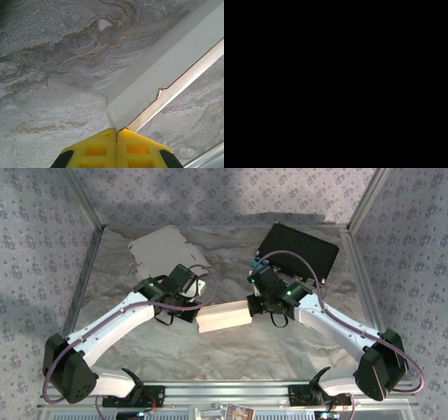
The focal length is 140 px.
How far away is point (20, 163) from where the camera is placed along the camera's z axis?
0.228 m

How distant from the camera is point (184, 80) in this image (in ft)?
0.318

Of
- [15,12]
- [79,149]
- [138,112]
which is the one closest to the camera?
[79,149]

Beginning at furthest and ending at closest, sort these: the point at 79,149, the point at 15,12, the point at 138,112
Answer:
the point at 15,12
the point at 138,112
the point at 79,149

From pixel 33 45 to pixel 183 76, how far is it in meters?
0.219

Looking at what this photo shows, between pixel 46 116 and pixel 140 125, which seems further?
pixel 46 116

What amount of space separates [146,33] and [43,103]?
205 mm

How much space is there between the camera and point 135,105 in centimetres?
9.5

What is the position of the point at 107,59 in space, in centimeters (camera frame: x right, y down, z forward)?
(-1.1, -4.0, 22.7)

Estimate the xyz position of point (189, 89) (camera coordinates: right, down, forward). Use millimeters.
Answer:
(136, 10, 244)

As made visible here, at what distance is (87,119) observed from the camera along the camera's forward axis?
0.232m

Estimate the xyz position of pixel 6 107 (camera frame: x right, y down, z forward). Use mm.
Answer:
(-172, 37, 219)

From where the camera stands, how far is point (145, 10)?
0.225m

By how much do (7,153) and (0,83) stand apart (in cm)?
11.7

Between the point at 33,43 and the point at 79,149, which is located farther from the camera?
the point at 33,43

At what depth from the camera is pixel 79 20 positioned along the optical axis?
217 millimetres

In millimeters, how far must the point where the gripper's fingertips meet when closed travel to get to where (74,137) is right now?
165

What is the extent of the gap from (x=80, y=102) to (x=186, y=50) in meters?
0.175

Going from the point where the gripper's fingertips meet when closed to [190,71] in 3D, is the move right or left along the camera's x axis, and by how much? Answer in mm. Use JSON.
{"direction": "right", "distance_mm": 52}

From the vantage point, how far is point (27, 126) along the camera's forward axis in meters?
0.224

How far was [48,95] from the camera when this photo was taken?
223 millimetres

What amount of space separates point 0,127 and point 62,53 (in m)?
0.156

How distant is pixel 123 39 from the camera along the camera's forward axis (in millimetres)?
226

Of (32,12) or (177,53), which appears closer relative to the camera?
(177,53)

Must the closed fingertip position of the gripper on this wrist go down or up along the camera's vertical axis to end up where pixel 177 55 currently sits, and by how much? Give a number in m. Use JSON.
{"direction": "up", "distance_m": 0.057}

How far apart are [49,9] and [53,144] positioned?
0.718 ft

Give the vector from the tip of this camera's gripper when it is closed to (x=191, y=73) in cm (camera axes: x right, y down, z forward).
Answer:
(5.4, -4.3, 0.4)
